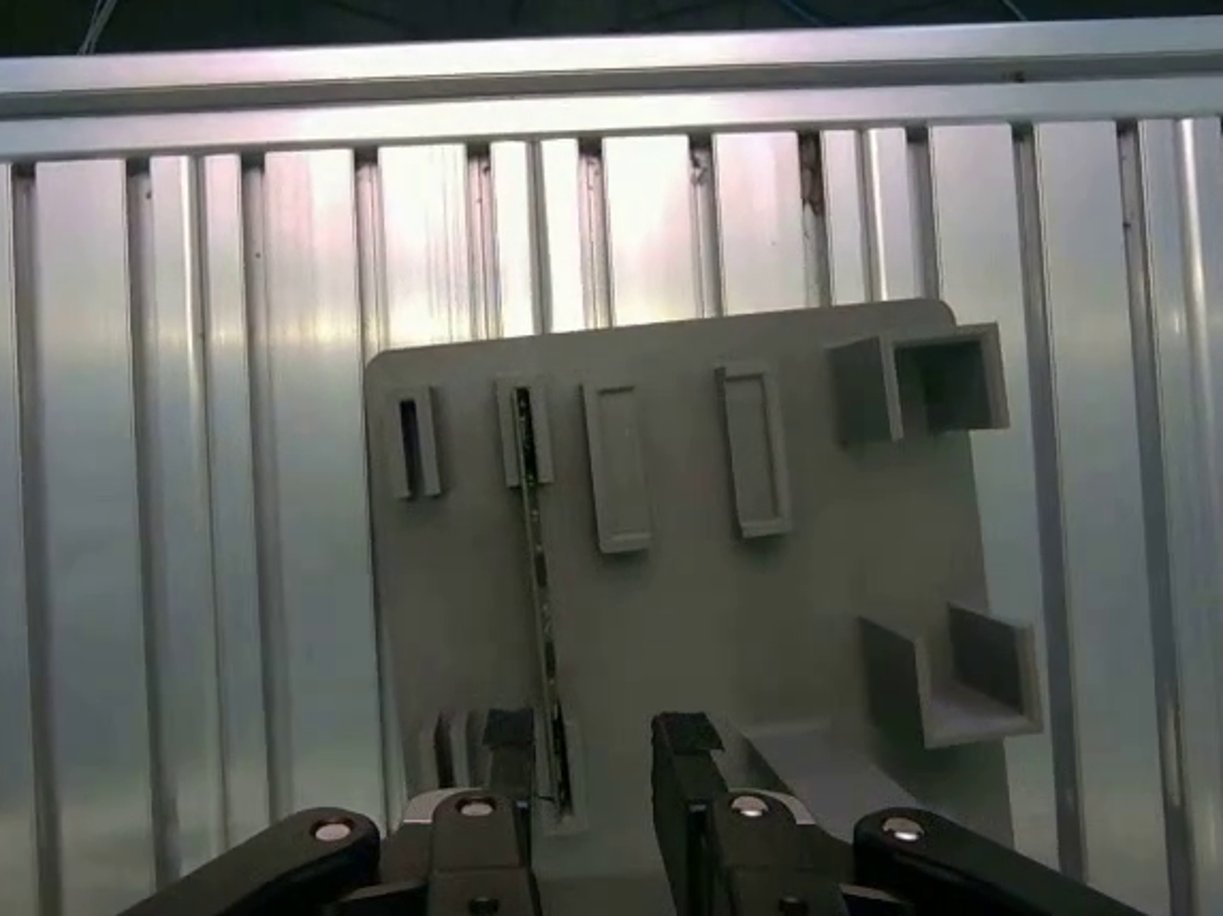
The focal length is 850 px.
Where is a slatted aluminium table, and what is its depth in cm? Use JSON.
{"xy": [116, 447], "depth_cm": 29.2}
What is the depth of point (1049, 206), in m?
0.306
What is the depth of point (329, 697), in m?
0.292
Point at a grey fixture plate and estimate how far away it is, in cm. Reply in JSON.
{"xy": [775, 620], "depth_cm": 29.0}
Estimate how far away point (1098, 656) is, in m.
0.301
